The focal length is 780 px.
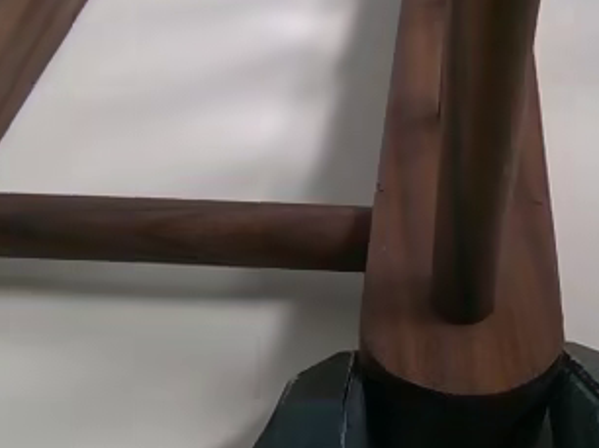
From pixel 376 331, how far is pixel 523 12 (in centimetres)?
4.1

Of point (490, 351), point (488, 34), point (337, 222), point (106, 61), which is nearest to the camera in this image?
point (488, 34)

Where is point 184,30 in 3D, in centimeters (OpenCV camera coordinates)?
(-2.5, -4.4, 18.6)

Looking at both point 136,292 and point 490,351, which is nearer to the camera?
point 490,351

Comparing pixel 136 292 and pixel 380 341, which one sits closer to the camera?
pixel 380 341

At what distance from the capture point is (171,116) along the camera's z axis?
16.0cm

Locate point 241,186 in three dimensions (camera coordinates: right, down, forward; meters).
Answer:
(-0.009, -0.006, 0.128)

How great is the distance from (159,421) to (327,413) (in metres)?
0.029

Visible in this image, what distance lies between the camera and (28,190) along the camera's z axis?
141 millimetres

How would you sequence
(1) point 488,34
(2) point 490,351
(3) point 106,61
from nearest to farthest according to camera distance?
(1) point 488,34
(2) point 490,351
(3) point 106,61

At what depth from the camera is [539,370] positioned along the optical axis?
0.275 feet

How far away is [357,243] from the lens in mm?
112

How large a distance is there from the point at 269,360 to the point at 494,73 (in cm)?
5.7

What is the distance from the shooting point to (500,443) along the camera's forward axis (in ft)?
0.297

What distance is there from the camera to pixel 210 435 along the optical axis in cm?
10.0

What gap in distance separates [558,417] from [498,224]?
0.085 ft

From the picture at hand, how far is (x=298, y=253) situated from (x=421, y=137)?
2.5 cm

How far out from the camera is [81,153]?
14.6cm

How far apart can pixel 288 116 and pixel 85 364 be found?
70mm

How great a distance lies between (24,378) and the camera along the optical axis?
10.8cm

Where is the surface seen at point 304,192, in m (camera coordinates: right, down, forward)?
(0.001, -0.005, 0.124)

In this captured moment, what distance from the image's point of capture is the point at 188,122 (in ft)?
0.519

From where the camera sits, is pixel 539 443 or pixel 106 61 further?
pixel 106 61
